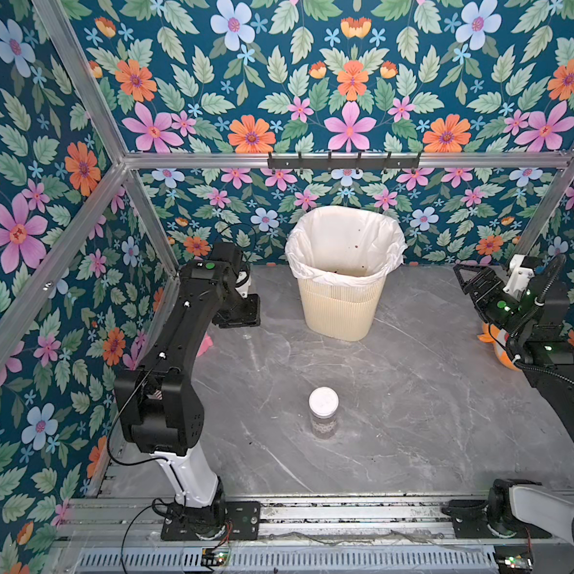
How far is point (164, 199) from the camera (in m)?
1.054
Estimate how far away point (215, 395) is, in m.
0.936
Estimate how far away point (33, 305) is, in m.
0.647
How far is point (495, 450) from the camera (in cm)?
84.6
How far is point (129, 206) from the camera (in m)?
1.015
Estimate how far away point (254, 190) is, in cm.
103.4
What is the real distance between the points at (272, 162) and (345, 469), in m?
0.781
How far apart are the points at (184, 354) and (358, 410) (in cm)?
53.9
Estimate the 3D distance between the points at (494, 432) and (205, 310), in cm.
74.8
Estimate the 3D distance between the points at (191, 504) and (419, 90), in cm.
98.4
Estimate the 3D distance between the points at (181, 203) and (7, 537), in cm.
84.6
